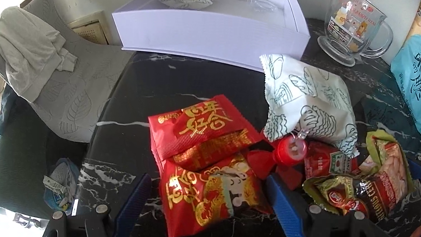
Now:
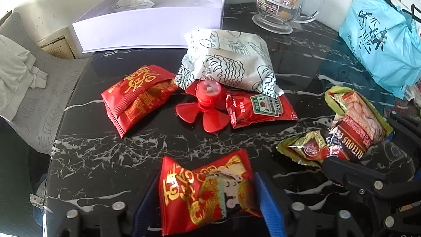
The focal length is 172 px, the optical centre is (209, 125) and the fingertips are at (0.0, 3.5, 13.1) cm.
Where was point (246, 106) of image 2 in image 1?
[324, 163]
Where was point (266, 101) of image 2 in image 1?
[342, 160]
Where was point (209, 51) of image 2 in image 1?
[307, 100]
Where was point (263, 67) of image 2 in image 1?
[351, 126]
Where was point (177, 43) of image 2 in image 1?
[247, 62]
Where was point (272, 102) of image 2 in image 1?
[345, 161]
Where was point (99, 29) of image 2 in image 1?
[146, 25]
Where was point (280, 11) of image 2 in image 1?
[351, 43]
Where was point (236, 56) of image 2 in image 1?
[330, 109]
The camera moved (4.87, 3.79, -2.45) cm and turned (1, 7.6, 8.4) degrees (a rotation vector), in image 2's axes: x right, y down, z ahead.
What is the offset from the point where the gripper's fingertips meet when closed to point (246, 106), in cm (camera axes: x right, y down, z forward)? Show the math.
In image 1: (324, 163)
Lens distortion: too large to triangulate
Estimated depth: about 14.9 cm
Right of the camera = (x - centre x) * depth / focal length = (246 - 209) * 14.9 / 172 = 3.2 cm
Down from the camera = (y - centre y) * depth / focal length = (106 - 125) * 14.9 / 172 = -1.6 cm
From the fingertips = (right, down, depth) - fingertips = (3.2, -1.6, 14.9) - (0.0, 3.5, 13.1) = (3.2, -5.1, 1.8) cm
If I closed now, would that point be between the fingertips? no
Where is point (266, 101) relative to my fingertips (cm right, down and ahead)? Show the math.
In image 1: (342, 160)
Lens distortion: too large to triangulate
Estimated depth: about 15.3 cm
Right of the camera: about 5.4 cm
Down from the camera: about -2.2 cm
From the fingertips = (right, down, depth) - fingertips = (5.4, -2.2, 15.3) - (0.0, 3.5, 13.1) = (5.4, -5.7, 2.2) cm
If I closed now, would that point be between the fingertips? no
